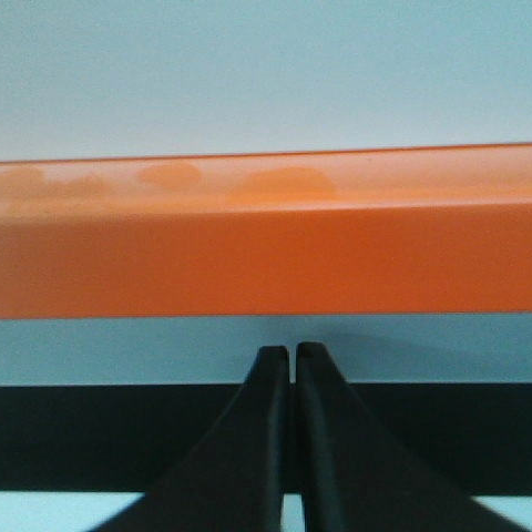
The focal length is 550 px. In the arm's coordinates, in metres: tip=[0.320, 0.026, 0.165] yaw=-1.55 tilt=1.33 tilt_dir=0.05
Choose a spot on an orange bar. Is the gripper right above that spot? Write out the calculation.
Orange bar: pixel (524, 226)
Spot straight below the gripper: (289, 386)
Offset right in the image ≈ 0.040 m
Offset up in the image ≈ -0.009 m (measured in the arm's xy plane; from this camera angle, the point appears above the landing spot)
Image right, in the arm's axes = (cos(yaw), sin(yaw)) = (cos(-1.55), sin(-1.55)) = (0.021, -1.000)
Image up, in the arm's axes = (-sin(yaw), cos(yaw)) = (1.000, 0.021)
Move = offset right × image right + offset up × image up = 0.040 × (0.021, -1.000) + (-0.009) × (1.000, 0.021) = (-0.008, -0.040) m
Target = tip + move = (0.320, 0.026) + (-0.008, -0.040) = (0.312, -0.014) m
Length of the move = √((-0.008)² + (-0.040)²) = 0.041 m
Lined up (within 0.02 m)? 0.041 ≥ 0.02, so no
